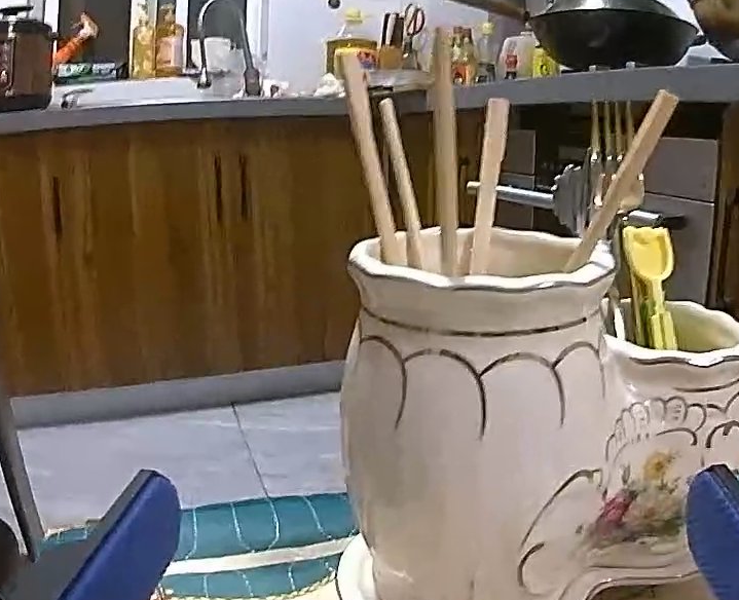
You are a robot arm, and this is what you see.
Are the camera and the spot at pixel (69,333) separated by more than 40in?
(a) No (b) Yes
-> b
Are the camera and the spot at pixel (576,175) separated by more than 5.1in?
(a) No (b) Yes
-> b
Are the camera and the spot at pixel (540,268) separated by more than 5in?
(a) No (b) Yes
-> b
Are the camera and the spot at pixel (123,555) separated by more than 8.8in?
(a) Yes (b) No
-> b
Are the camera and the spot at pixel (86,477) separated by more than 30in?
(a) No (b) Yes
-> b
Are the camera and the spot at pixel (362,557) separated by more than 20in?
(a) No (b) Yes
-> a
